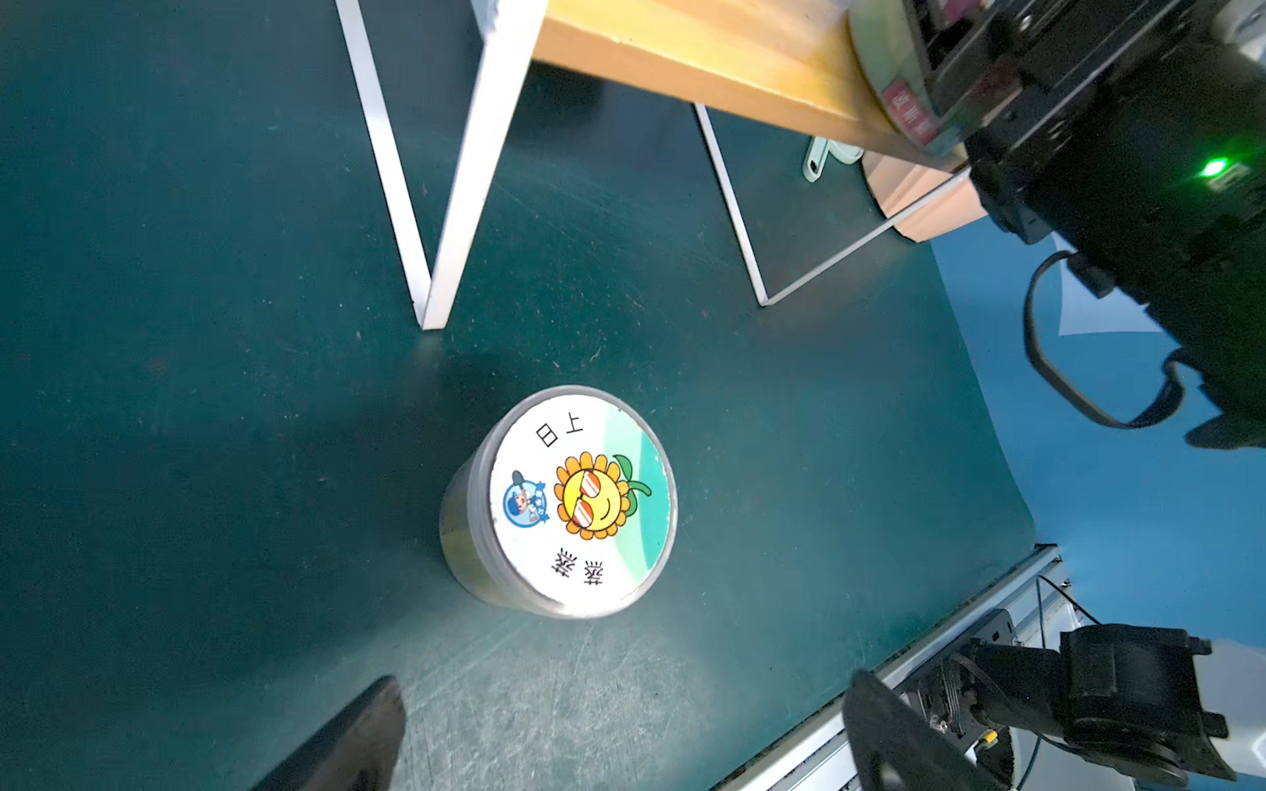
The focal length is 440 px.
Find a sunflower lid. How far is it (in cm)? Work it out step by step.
Position in the image: (582, 498)
Endpoints: (534, 405), (632, 600)
Span in the image = √((632 - 534)² + (600 - 405)²) = 218 px
True span ≈ 7.5 cm
Distance = focal length · true span / span in the image = 440 · 7.5 / 218 = 15.1 cm
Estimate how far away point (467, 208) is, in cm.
15.1
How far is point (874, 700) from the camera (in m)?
0.078
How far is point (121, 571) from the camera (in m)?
0.156
